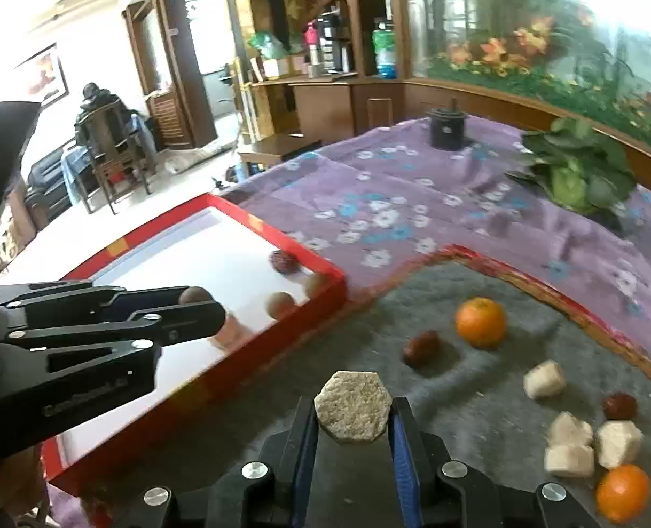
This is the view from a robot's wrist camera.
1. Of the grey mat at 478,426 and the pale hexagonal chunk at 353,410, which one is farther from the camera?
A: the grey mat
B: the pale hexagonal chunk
A
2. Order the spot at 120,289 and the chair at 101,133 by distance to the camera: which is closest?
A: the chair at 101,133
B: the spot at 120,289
B
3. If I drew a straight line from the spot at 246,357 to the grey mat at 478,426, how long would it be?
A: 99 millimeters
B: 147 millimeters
B
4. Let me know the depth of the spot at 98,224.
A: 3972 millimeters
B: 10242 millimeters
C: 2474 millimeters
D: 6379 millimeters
C
